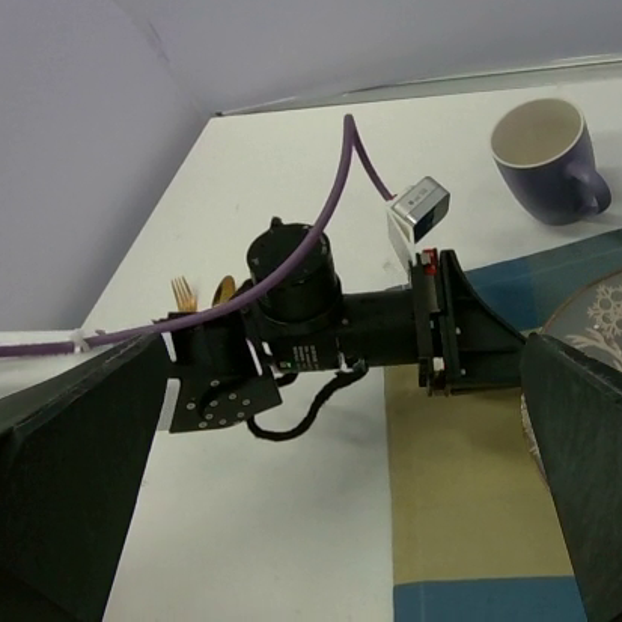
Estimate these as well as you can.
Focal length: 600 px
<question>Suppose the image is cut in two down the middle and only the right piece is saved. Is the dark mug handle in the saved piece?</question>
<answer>yes</answer>
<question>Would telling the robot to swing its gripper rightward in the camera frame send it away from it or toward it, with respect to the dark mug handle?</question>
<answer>toward it</answer>
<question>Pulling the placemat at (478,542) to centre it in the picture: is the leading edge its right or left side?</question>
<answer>left</answer>
